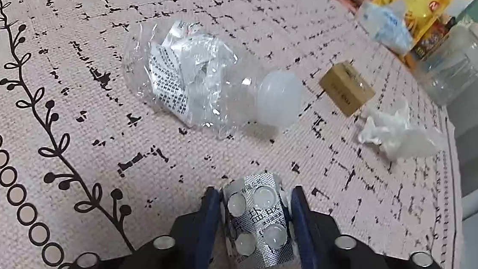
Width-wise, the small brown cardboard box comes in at 4.6 centimetres.
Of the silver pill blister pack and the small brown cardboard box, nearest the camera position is the silver pill blister pack.
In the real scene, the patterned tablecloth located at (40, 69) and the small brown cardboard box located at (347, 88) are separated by 24.1 centimetres, point to point.
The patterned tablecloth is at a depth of 11.7 centimetres.
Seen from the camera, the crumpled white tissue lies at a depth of 20.5 centimetres.
